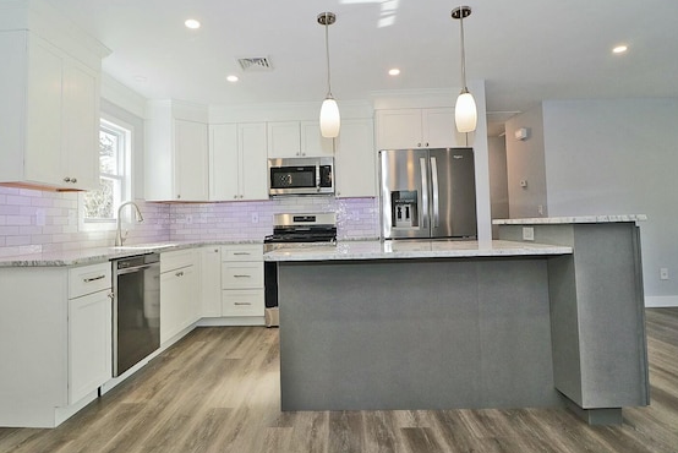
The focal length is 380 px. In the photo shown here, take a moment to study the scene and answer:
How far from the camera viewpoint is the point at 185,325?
3.64 m

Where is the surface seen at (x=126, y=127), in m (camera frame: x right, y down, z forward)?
(-2.19, -1.01, 3.83)

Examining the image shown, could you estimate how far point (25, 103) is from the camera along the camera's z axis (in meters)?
2.21

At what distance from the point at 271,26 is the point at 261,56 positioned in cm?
49

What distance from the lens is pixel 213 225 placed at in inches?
185

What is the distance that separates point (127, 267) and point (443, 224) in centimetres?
294

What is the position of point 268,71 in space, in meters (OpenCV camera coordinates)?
(-0.65, -1.42, 3.50)

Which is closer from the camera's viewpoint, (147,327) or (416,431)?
(416,431)

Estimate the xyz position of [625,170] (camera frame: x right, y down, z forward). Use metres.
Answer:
(3.50, -0.68, 4.83)

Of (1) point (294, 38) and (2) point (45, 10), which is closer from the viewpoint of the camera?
(2) point (45, 10)

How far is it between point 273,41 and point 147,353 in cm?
259

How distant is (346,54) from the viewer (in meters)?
3.22

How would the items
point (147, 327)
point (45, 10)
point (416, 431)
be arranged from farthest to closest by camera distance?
1. point (147, 327)
2. point (45, 10)
3. point (416, 431)

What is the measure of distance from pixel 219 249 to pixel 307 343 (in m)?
2.34

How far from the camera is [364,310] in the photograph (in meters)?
2.21

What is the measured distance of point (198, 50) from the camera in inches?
120

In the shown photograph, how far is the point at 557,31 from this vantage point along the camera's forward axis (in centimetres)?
301

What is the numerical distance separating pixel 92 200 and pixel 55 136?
42.8 inches

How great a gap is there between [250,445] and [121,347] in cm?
125

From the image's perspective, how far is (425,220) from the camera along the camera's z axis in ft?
13.2

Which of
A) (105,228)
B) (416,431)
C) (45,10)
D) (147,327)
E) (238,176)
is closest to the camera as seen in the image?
(416,431)

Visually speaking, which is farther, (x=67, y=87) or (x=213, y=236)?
(x=213, y=236)

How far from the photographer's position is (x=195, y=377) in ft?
8.85
